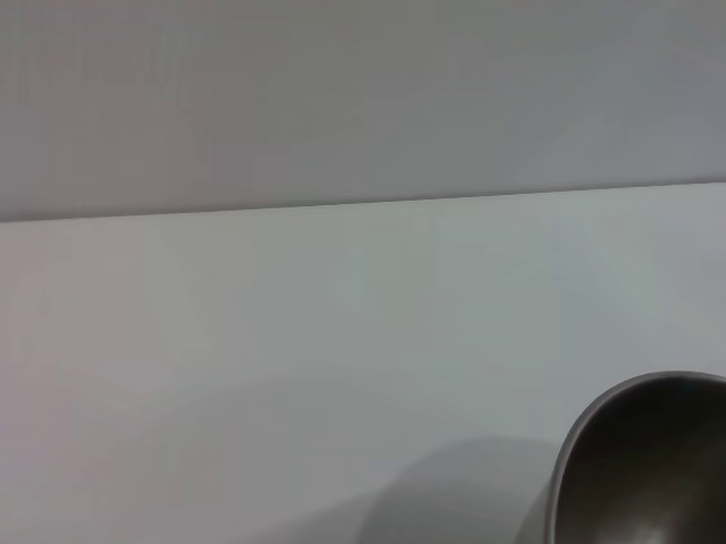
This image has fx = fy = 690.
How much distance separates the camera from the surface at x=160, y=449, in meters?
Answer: The camera sees the surface at x=160, y=449 at a depth of 0.293 m.
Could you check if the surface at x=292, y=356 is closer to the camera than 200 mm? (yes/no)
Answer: no
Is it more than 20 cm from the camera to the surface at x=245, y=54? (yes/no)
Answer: yes
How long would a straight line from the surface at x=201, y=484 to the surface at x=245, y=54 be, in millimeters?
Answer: Going straight from the surface at x=201, y=484 to the surface at x=245, y=54 covers 199 mm.
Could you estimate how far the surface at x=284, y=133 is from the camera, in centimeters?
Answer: In this image, the depth of the surface at x=284, y=133 is roughly 38.0 cm.
